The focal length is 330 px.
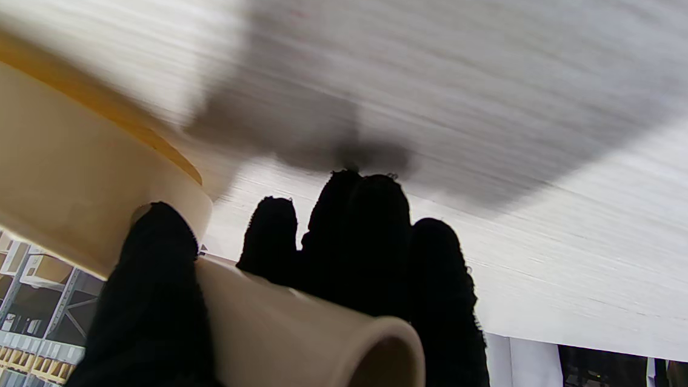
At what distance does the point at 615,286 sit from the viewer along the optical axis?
18.4cm

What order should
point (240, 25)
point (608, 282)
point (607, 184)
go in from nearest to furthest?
point (240, 25) < point (607, 184) < point (608, 282)

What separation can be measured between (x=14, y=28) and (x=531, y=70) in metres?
0.136

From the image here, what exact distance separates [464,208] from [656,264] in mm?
82

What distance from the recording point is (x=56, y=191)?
0.295 feet

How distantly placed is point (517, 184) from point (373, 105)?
0.055 meters

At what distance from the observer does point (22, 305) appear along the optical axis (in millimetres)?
614

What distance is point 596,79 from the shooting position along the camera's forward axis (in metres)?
0.065

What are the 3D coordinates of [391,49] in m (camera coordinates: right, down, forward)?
(0.009, -0.029, 0.068)

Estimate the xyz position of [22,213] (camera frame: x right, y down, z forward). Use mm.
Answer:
(-91, 6, 85)

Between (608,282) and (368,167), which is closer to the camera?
(368,167)

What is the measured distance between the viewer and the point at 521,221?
0.134 m

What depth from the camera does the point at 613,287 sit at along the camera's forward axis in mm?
187

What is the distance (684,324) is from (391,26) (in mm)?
285

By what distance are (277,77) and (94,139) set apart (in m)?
0.056

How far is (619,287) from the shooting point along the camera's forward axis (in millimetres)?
182

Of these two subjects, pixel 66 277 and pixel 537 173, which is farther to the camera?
pixel 66 277

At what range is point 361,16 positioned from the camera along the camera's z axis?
63 mm

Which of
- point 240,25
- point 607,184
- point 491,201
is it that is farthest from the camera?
point 491,201

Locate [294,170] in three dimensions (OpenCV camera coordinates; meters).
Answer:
(-0.021, -0.010, 0.139)

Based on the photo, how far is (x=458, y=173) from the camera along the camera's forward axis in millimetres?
110

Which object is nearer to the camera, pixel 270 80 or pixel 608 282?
pixel 270 80

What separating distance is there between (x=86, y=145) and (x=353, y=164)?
0.274 ft
